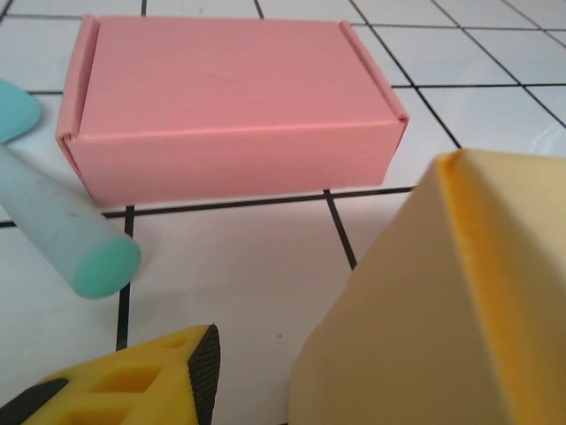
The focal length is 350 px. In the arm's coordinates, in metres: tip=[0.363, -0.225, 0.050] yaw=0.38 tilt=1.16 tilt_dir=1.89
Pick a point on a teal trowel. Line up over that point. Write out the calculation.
Teal trowel: pixel (95, 256)
Where the gripper would land: (269, 384)
Offset right in the picture ≈ -0.063 m
Offset up in the picture ≈ 0.028 m
Picture right, in the arm's axes = (cos(yaw), sin(yaw)) = (cos(0.38), sin(0.38)) = (0.929, 0.371)
Picture up, in the arm's axes = (-sin(yaw), cos(yaw)) = (-0.371, 0.929)
Move = offset right × picture right + offset up × picture up = -0.063 × (0.929, 0.371) + 0.028 × (-0.371, 0.929) = (-0.069, 0.003) m
Goal = tip + move = (0.363, -0.225) + (-0.069, 0.003) = (0.294, -0.222) m
Length of the move = √((-0.069)² + 0.003²) = 0.069 m
Lined up before moving (within 0.02 m)? 0.069 ≥ 0.02, so no
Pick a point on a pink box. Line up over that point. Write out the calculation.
Pink box: pixel (183, 108)
Where the gripper would land: (269, 384)
Offset right in the picture ≈ -0.046 m
Offset up in the picture ≈ 0.099 m
Picture right, in the arm's axes = (cos(yaw), sin(yaw)) = (cos(0.38), sin(0.38)) = (0.929, 0.371)
Picture up, in the arm's axes = (-sin(yaw), cos(yaw)) = (-0.371, 0.929)
Move = offset right × picture right + offset up × picture up = -0.046 × (0.929, 0.371) + 0.099 × (-0.371, 0.929) = (-0.079, 0.075) m
Goal = tip + move = (0.363, -0.225) + (-0.079, 0.075) = (0.284, -0.150) m
Length of the move = √((-0.079)² + 0.075²) = 0.109 m
Lined up before moving (within 0.02 m)? 0.109 ≥ 0.02, so no
